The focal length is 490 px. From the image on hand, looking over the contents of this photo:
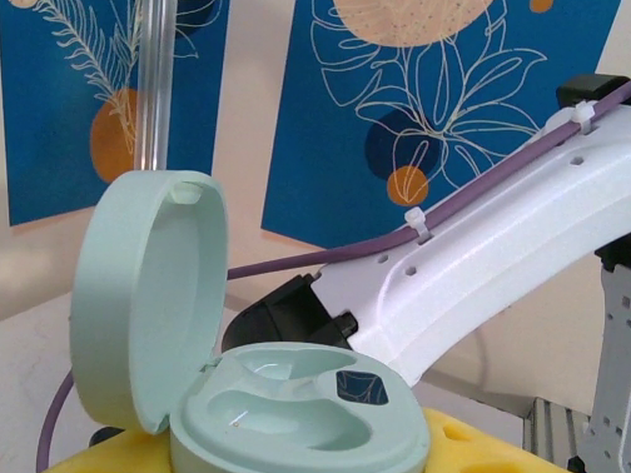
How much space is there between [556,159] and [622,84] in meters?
0.068

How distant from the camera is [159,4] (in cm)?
80.8

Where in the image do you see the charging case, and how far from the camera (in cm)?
(293, 462), 6.3 cm

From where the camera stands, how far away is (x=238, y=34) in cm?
79.3

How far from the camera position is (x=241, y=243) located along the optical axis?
0.879 metres

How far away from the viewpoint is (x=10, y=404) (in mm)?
524

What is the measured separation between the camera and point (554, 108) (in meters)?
0.653

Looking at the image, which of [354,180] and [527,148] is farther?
[354,180]

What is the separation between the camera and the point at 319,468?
63 millimetres

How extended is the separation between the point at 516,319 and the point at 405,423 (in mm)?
712

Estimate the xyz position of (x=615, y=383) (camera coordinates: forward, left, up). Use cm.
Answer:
(34.2, -20.7, -10.2)

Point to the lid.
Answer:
(149, 299)

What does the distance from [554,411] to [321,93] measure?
1.912 feet

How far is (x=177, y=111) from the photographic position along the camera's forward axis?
86.7 centimetres

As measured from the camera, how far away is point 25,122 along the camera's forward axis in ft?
2.160

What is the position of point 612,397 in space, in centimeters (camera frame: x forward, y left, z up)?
(34.8, -20.9, -11.3)

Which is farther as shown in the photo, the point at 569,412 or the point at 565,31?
the point at 569,412

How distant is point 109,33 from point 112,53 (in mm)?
29

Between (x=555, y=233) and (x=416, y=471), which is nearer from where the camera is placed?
(x=416, y=471)
